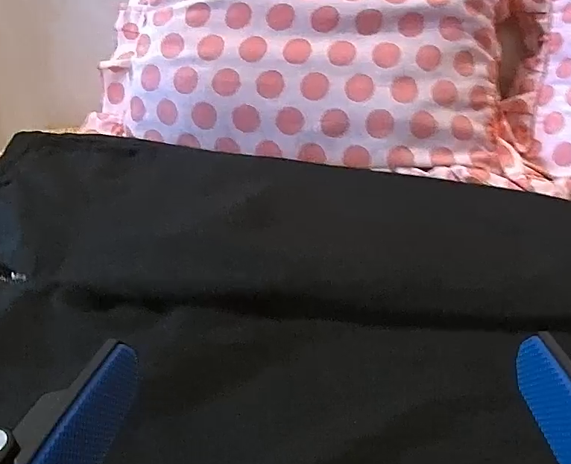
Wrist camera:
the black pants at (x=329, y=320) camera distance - 9.7 inches
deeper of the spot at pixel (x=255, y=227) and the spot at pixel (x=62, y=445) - The spot at pixel (x=255, y=227)
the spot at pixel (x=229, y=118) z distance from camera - 17.7 inches
